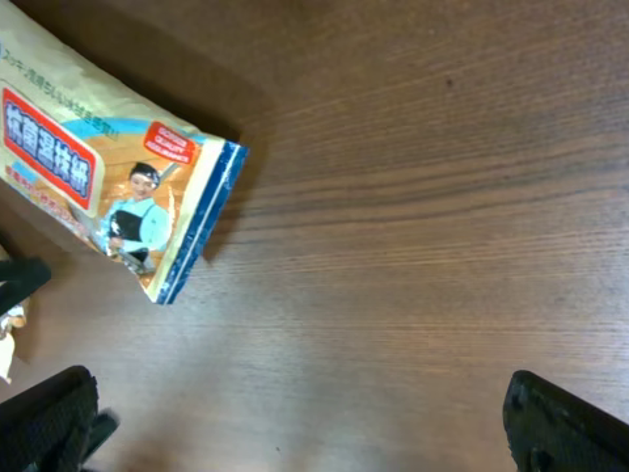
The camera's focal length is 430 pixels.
Operator: From the camera's point of view, is the point at (209, 354) or the point at (71, 131) farther away?
A: the point at (209, 354)
B: the point at (71, 131)
Robot: A
Operator: Roughly how far is the point at (207, 216) from the point at (71, 131) in the actual scene?
A: 3.8 inches
B: 13.9 inches
C: 7.2 inches
D: 2.0 inches
Robot: A
Operator: Which one is deeper in the image, the point at (279, 308) or the point at (303, 104)?
A: the point at (279, 308)
B: the point at (303, 104)
Robot: A
Operator: How far does the point at (57, 146) sit from the point at (295, 117)?
A: 12.2 inches
B: 3.0 inches
C: 6.1 inches
Robot: C
Operator: Can you estimate how far the point at (303, 104) is from the point at (279, 308)?
A: 8.3 inches
B: 5.6 inches
C: 12.5 inches
Robot: B
Operator: Tell me how far into the scene the point at (295, 117) sits, measured from the camera.
A: 9.0 inches
B: 86.5 inches
C: 19.2 inches
D: 40.7 inches
Robot: A
